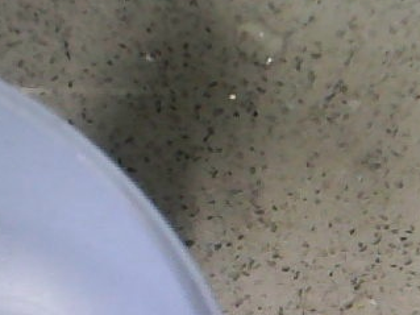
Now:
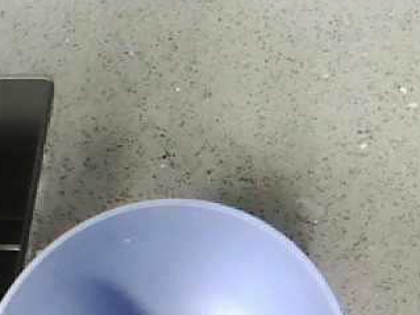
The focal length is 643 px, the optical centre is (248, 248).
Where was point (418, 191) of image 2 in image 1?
out of view
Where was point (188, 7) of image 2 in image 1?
out of view
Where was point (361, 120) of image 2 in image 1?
out of view
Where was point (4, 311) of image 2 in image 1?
out of view
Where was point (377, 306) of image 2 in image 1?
[360, 194]
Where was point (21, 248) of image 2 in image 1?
out of view
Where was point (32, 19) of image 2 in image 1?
out of view
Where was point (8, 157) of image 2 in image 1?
out of view
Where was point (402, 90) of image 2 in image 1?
out of view
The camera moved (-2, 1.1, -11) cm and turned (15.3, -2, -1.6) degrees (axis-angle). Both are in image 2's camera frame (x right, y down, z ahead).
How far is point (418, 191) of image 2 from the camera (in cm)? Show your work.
In image 1: out of view, so can't triangulate
Estimated depth: about 33.8 cm
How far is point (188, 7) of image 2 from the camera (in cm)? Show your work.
In image 1: out of view, so can't triangulate
Estimated depth: about 39.5 cm
